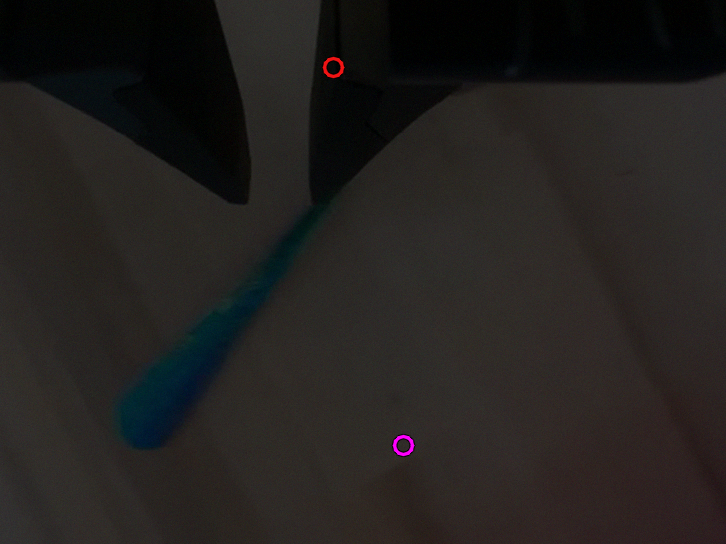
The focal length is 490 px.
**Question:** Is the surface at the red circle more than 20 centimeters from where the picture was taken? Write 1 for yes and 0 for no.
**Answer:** 0

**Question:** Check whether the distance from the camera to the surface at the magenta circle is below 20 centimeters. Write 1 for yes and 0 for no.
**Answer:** 1

